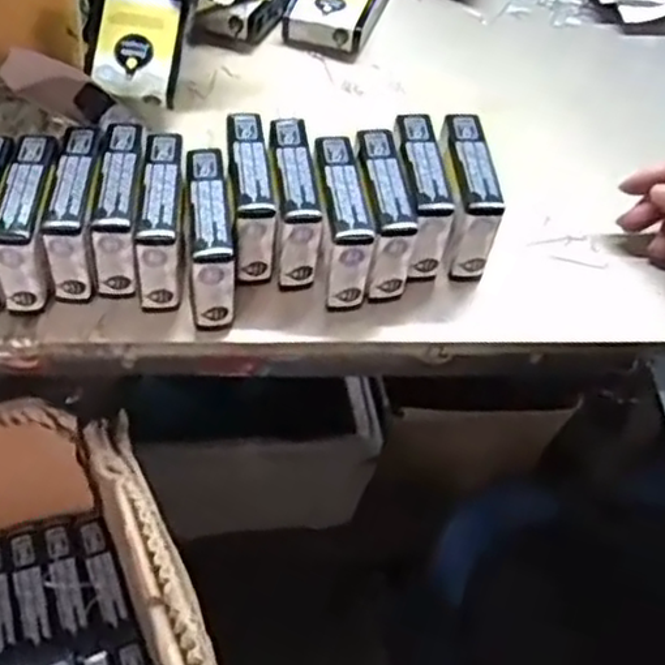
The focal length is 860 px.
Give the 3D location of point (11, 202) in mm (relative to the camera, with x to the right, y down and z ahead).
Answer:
(-149, -60, 378)

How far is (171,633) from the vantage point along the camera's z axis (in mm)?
394

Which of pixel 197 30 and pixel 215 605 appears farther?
pixel 215 605

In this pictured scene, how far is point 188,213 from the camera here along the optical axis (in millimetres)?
394

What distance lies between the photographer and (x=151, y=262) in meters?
0.388

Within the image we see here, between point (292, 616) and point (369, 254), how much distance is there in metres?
0.709

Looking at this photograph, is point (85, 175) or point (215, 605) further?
point (215, 605)

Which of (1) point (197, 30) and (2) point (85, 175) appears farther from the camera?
(1) point (197, 30)

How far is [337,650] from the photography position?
1020mm

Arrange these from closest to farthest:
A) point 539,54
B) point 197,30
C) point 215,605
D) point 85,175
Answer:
point 85,175 < point 197,30 < point 539,54 < point 215,605

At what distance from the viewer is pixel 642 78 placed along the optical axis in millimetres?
621

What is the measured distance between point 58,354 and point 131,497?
77mm

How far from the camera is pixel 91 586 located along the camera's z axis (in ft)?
1.655

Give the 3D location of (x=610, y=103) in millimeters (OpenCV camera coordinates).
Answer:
(198, -166, 621)

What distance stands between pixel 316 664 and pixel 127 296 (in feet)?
2.340

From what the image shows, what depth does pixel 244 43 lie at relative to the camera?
551mm

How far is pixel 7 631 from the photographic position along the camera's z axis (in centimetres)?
48.2

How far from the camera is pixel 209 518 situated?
0.895 meters

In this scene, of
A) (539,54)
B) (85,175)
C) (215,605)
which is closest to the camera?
(85,175)

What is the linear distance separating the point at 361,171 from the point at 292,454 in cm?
44.7

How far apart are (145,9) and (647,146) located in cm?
36.5

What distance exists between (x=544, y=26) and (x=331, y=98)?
0.182 m

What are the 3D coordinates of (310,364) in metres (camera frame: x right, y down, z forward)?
(-0.012, 0.015, 0.441)
